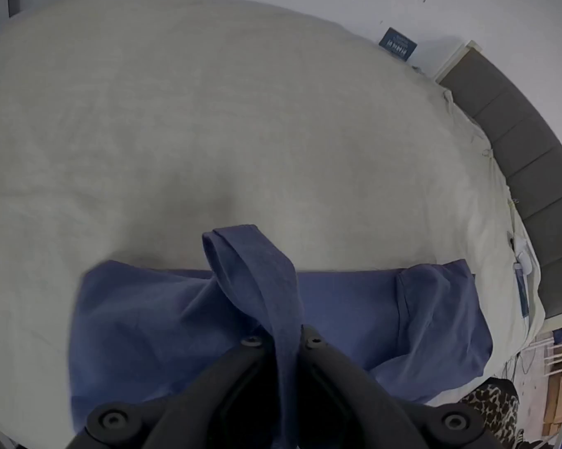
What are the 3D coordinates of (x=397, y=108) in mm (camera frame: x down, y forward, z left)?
(-268, 449, -265)

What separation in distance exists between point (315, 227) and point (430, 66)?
1257 millimetres

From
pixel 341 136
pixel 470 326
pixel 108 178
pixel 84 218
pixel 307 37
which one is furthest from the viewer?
pixel 307 37

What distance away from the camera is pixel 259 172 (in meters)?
0.241

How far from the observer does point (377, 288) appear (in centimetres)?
22.0

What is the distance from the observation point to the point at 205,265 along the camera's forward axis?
18.3cm

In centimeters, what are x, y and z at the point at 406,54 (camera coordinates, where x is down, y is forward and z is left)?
(-82.9, 82.5, -60.1)

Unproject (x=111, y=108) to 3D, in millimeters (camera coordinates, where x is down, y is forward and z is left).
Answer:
(-137, 207, 201)

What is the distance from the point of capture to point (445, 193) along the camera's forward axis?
0.373 meters

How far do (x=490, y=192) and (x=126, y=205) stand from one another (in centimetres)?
77.7

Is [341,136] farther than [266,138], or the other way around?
[341,136]

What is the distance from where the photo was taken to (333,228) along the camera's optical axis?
0.810ft

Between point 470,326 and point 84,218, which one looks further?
point 470,326

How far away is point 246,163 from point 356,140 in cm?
18.7

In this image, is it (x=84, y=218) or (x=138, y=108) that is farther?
(x=138, y=108)

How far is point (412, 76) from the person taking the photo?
26.93 inches

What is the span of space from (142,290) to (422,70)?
138.9 centimetres

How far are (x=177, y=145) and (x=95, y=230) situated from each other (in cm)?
11.7

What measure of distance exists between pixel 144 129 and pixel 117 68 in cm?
15.3

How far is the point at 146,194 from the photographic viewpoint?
18.7 cm

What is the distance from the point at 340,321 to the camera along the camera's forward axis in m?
0.191

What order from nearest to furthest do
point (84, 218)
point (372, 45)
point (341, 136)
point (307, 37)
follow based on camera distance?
point (84, 218) < point (341, 136) < point (307, 37) < point (372, 45)

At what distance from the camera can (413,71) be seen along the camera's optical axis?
74.8 cm
